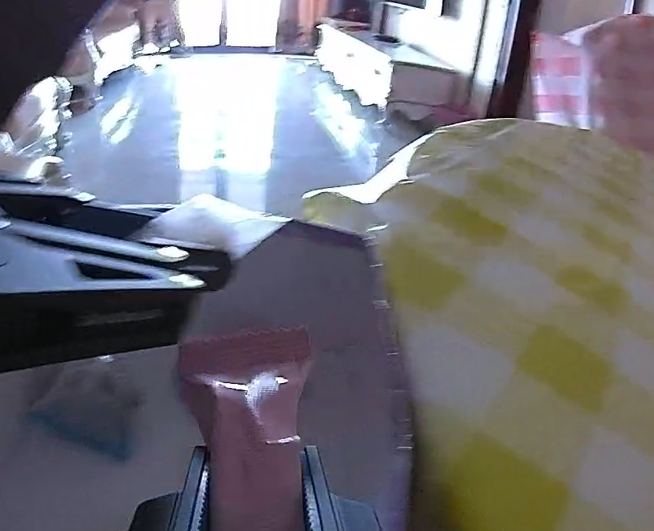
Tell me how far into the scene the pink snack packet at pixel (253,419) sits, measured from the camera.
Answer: 0.11 m
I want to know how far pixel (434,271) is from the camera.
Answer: 0.33 m
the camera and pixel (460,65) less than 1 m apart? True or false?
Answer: False
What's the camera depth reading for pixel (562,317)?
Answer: 0.31 m
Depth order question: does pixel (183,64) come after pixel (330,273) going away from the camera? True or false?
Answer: True
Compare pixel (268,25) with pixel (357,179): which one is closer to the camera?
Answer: Pixel (357,179)
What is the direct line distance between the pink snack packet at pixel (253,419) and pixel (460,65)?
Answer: 3.45 m
